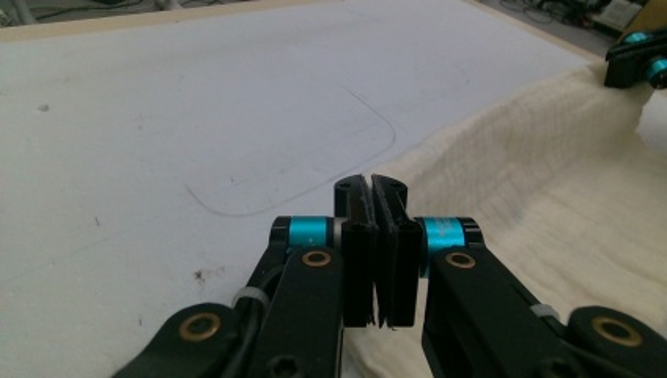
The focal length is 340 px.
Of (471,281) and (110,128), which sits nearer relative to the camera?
(471,281)

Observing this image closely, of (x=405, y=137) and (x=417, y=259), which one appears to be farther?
(x=405, y=137)

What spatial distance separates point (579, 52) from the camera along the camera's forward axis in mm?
429

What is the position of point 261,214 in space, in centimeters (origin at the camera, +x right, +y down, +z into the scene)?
(-3.7, 1.3, 17.7)

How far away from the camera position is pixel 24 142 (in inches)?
7.32

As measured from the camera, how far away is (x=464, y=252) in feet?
0.240

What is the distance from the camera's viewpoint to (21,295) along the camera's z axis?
0.435 feet

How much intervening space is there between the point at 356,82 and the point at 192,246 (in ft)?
0.624

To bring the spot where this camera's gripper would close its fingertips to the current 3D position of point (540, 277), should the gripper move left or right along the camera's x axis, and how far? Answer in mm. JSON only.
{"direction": "right", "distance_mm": 97}

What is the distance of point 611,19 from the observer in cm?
258.3

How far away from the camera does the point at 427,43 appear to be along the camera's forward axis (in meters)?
0.367

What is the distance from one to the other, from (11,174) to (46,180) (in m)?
0.017

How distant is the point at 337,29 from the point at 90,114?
0.794ft

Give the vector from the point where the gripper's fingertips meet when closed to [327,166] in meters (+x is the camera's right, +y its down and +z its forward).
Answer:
(-0.013, -0.021, 0.097)

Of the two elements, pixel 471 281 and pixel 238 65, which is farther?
pixel 238 65

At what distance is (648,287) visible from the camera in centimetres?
18.3

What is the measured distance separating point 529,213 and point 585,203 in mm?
49

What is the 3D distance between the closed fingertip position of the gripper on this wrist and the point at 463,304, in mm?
57

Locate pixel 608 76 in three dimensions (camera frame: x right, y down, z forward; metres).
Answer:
(0.193, -0.079, 0.238)

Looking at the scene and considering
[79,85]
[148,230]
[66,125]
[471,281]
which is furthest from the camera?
[79,85]

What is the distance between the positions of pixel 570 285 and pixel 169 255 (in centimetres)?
19.9

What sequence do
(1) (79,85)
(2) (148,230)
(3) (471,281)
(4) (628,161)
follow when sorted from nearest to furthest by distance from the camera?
(3) (471,281)
(2) (148,230)
(1) (79,85)
(4) (628,161)

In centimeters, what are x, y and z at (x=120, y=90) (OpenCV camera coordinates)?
(-14.4, -6.7, 22.9)

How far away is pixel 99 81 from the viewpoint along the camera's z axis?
0.233 meters

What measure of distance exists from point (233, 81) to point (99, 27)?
0.136m

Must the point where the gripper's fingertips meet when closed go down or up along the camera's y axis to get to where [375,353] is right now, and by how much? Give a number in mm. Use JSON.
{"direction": "down", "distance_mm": 53}

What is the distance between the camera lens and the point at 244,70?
0.271 meters
